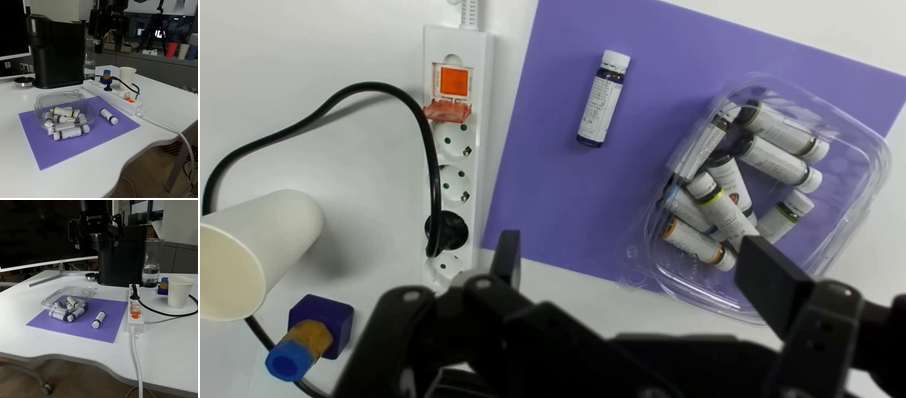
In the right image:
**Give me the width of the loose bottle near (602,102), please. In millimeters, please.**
Around 24 millimeters

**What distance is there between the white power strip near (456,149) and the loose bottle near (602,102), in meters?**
Around 0.130 meters

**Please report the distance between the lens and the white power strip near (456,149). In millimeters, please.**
Around 348 millimeters

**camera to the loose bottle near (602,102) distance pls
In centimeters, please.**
Around 33.4 centimeters

